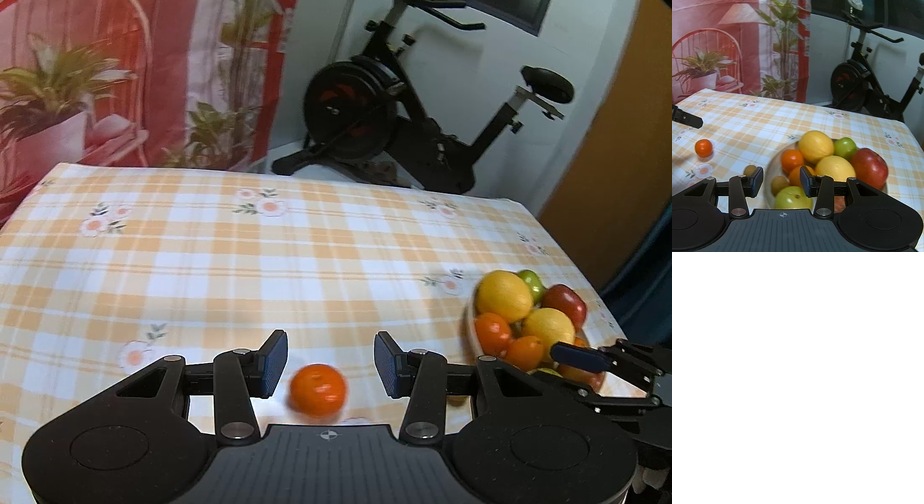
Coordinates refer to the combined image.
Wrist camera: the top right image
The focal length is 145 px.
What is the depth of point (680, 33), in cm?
41.8
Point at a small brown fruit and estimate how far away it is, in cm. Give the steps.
Position in the image: (778, 183)
Edges: (770, 190), (786, 178)
Apparent span = sqrt((786 - 770)**2 + (190 - 178)**2) = 20 px
Physical span ~ 2.7 cm
Depth = focal length * physical span / apparent span = 145 * 2.7 / 20 = 19.6 cm
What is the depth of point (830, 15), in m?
1.058
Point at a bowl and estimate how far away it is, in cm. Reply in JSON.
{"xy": [768, 174], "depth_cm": 21.4}
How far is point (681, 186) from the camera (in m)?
0.205
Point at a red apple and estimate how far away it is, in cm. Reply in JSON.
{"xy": [869, 167], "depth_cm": 17.0}
